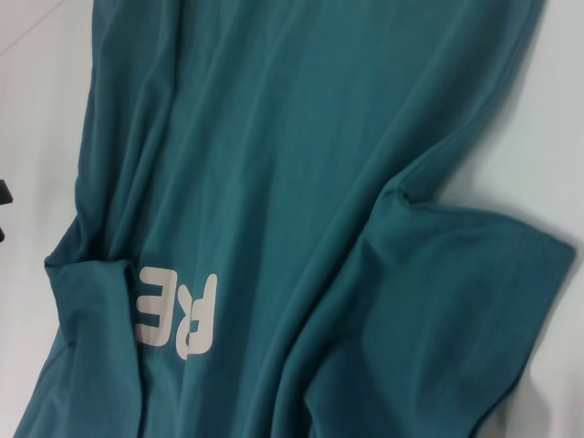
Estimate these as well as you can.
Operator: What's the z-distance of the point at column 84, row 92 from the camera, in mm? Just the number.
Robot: 545
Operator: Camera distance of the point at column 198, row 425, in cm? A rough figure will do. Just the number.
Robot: 32
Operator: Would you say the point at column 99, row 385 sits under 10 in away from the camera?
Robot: no
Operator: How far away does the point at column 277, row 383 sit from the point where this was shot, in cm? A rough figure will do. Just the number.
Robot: 28
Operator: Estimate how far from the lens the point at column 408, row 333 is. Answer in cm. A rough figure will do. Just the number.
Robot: 24
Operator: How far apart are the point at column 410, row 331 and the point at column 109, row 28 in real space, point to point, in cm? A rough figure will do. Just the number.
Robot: 37
